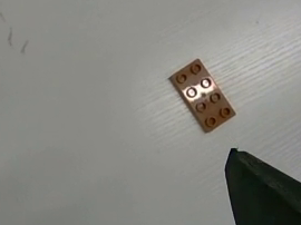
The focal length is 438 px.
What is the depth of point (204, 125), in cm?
40.7
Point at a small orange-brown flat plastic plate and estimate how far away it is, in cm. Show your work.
Position in the image: (204, 95)
Endpoints: (183, 67), (220, 123)
Apparent size = √((220 − 183)² + (123 − 67)²) = 67 px
Real size ≈ 6.3 cm
Distance from the camera = focal length × real size ÷ apparent size = 438 × 6.3 ÷ 67 = 41.2 cm
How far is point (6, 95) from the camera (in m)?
0.412
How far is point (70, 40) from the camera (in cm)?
41.7
